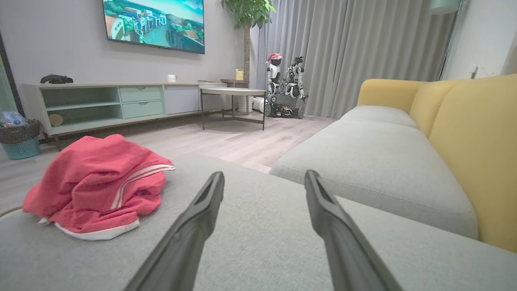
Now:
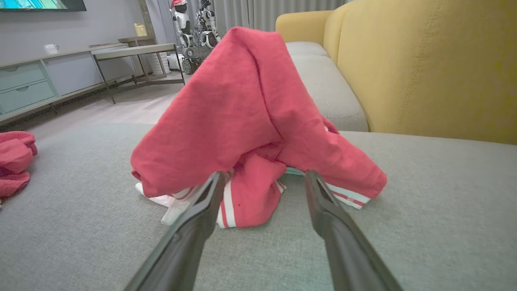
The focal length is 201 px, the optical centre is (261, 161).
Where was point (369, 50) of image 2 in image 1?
[486, 142]
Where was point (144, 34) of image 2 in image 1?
[241, 78]
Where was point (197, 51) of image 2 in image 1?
[280, 98]
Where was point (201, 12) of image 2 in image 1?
[292, 67]
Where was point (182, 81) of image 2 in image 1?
[261, 122]
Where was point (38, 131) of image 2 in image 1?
[143, 137]
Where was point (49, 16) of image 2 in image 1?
[178, 54]
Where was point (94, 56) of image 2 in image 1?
[201, 89]
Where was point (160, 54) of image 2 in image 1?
[249, 96]
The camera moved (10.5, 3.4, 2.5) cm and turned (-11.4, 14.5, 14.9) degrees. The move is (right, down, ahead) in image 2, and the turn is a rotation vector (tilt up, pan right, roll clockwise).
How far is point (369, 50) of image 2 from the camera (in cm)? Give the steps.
Same point in image 1: (486, 142)
Lens distortion: too large to triangulate
Depth by eye ≈ 63.6 cm
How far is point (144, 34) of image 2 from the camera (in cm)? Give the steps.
Same point in image 1: (241, 78)
Lens distortion: small
Corrected for the turn = (241, 78) rotated by (11.4, -14.5, -14.9) degrees = (150, 35)
Disparity in x = 150 - 144 = 6 px, too small to triangulate
Depth by eye ≈ 262.2 cm
